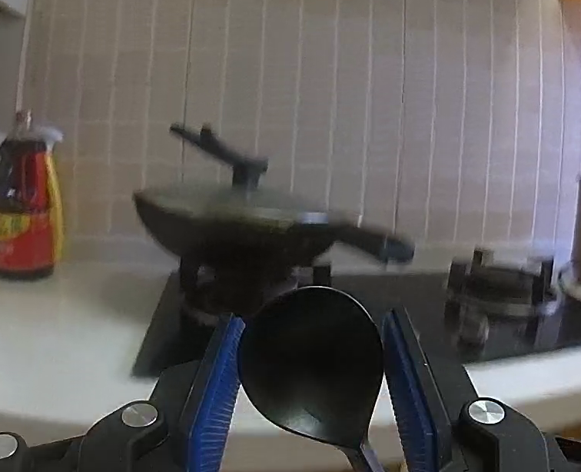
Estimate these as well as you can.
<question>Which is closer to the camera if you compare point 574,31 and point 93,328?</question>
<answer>point 93,328</answer>
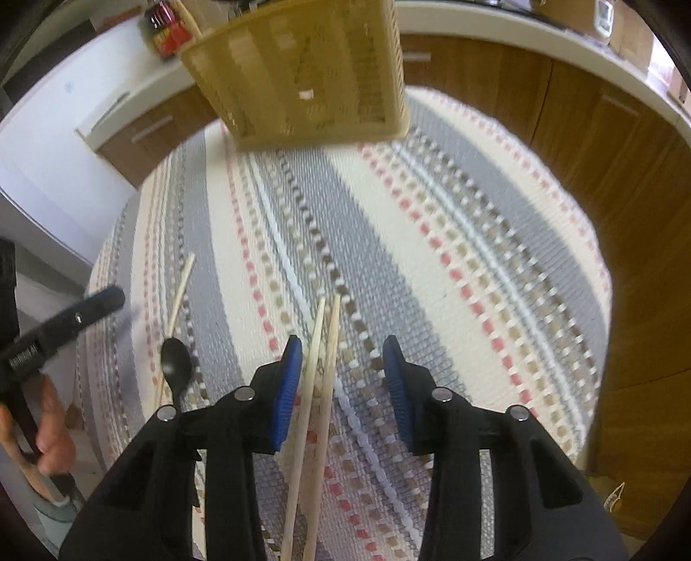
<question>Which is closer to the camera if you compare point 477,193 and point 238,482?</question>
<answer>point 238,482</answer>
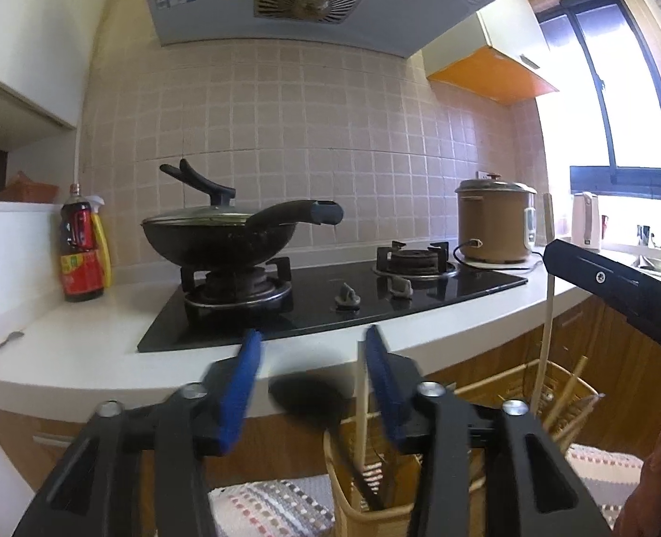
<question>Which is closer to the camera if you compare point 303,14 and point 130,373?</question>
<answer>point 130,373</answer>
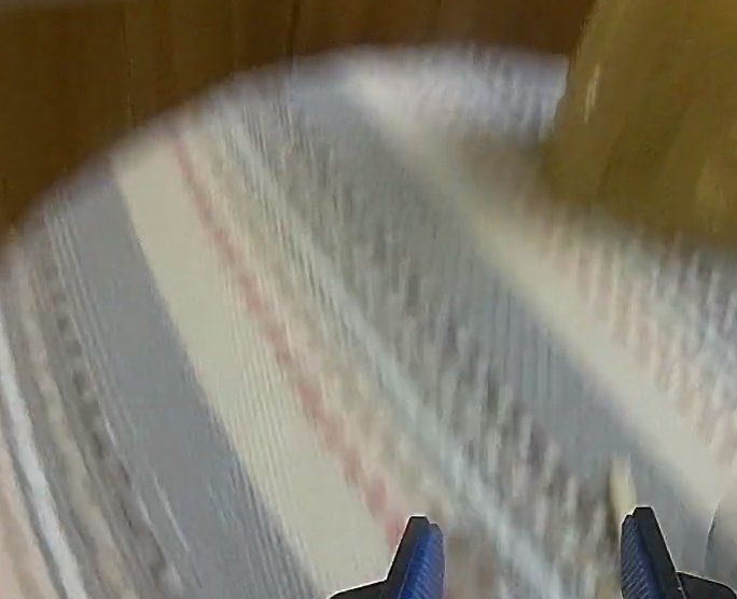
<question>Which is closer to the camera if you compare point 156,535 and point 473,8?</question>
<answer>point 156,535</answer>
